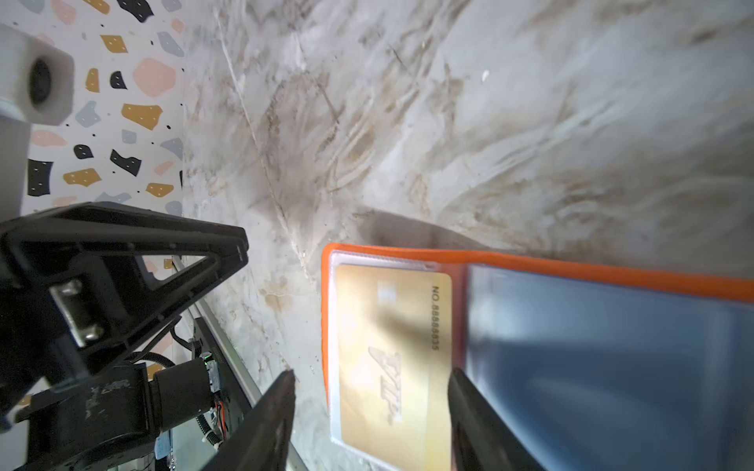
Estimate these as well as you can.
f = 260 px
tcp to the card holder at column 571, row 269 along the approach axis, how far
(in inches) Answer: 0.3 in or so.
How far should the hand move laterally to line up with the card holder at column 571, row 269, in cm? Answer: Best guess: 6.5 cm right.
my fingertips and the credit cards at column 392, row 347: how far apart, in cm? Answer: Roughly 2.2 cm.
